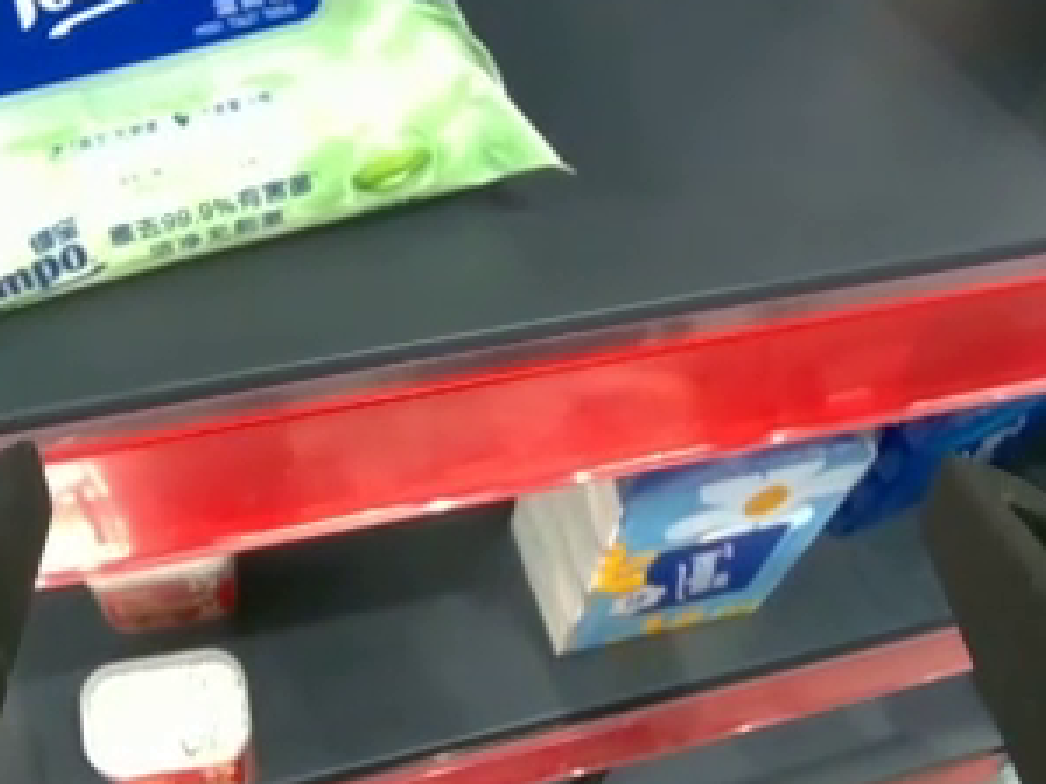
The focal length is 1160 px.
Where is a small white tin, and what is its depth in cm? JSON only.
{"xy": [166, 726], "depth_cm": 60.4}
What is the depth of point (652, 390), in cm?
32.0
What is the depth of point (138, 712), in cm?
60.4
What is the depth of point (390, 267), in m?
0.32
